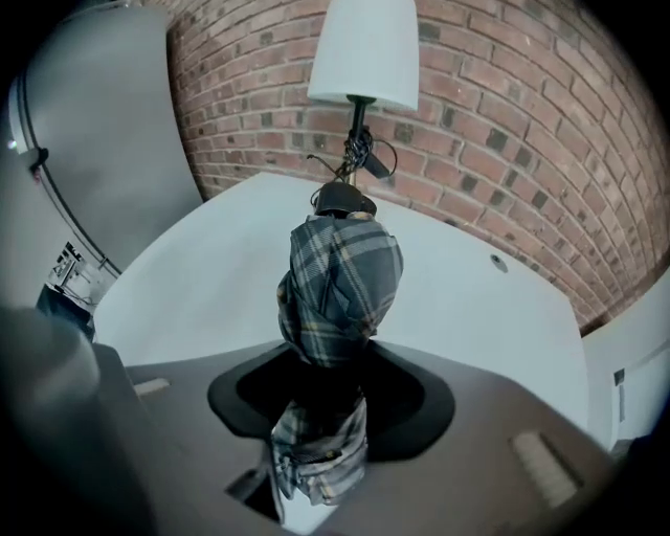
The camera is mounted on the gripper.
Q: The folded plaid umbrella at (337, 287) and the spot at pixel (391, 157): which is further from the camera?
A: Between the folded plaid umbrella at (337, 287) and the spot at pixel (391, 157), the greater distance from the camera belongs to the spot at pixel (391, 157).
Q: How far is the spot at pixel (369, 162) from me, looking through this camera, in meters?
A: The estimated depth of the spot at pixel (369, 162) from the camera is 0.235 metres.
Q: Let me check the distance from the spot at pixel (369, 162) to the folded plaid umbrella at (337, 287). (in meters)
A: The Euclidean distance from the spot at pixel (369, 162) to the folded plaid umbrella at (337, 287) measures 0.243 metres.
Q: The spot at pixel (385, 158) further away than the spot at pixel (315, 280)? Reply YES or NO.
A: YES
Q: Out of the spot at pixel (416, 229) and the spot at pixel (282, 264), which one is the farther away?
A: Of the spot at pixel (416, 229) and the spot at pixel (282, 264), the one sitting further away is the spot at pixel (416, 229).
